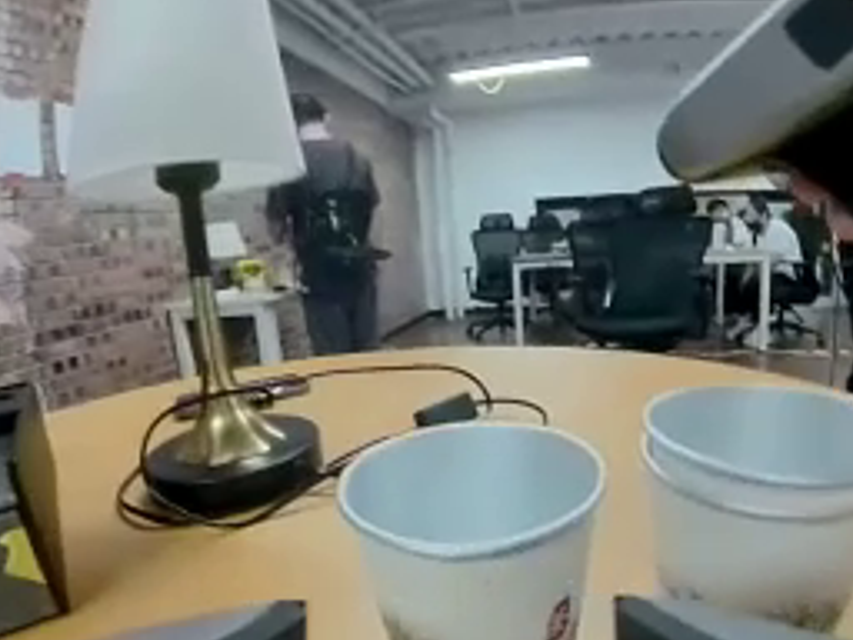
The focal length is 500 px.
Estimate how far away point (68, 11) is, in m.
1.459
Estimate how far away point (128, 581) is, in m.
0.219
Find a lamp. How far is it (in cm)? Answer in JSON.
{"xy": [181, 95], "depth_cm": 23.3}
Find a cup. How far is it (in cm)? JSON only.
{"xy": [471, 521], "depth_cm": 16.4}
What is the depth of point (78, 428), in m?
0.470
